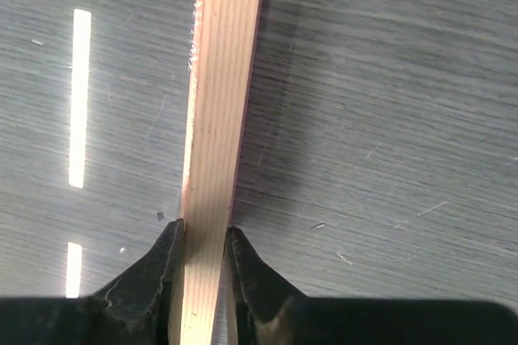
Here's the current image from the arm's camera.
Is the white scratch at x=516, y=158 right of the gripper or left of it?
Right
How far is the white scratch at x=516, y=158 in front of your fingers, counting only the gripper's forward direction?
1.0 cm
